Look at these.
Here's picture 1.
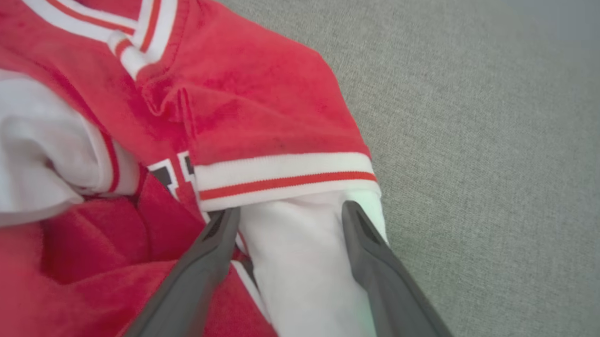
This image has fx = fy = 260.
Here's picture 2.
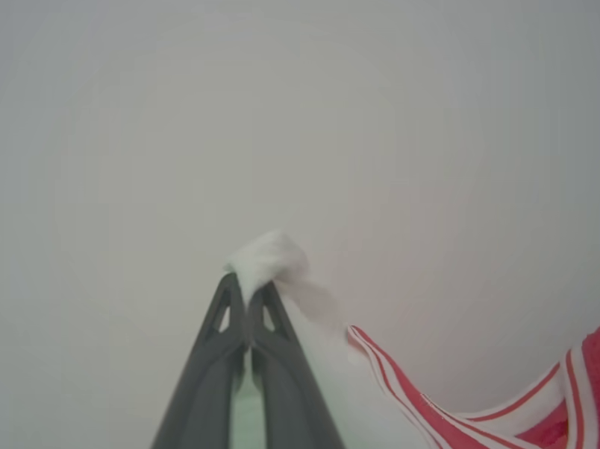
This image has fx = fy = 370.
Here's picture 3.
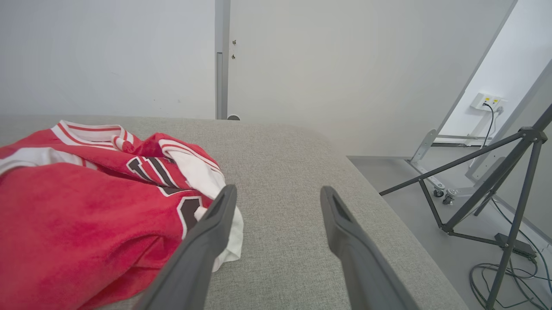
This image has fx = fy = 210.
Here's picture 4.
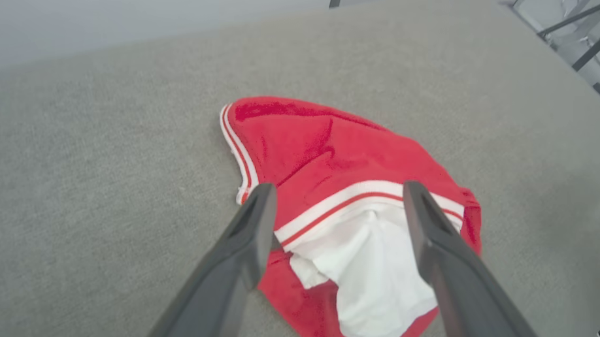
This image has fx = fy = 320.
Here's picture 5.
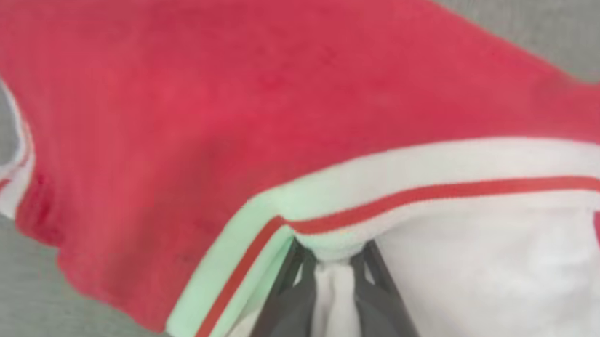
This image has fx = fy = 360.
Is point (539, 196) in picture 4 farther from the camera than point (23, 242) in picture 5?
Yep
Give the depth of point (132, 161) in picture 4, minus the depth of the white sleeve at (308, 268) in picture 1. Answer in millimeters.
179
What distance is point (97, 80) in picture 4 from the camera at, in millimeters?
323
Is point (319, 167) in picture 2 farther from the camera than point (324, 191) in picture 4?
Yep
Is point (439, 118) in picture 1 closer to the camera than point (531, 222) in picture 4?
Yep
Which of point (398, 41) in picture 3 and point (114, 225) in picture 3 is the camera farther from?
point (398, 41) in picture 3
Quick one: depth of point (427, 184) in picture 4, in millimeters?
238
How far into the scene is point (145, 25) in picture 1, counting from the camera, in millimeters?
117
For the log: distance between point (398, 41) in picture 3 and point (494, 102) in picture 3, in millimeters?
1157
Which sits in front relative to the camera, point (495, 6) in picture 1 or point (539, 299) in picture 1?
point (539, 299) in picture 1
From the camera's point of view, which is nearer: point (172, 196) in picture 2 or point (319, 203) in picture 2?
point (172, 196) in picture 2
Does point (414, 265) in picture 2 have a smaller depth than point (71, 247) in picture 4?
Nope
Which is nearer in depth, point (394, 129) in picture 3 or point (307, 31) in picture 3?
point (307, 31) in picture 3
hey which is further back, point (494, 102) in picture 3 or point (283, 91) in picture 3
point (494, 102) in picture 3
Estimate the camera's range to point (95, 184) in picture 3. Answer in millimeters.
137
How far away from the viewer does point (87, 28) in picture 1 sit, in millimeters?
115
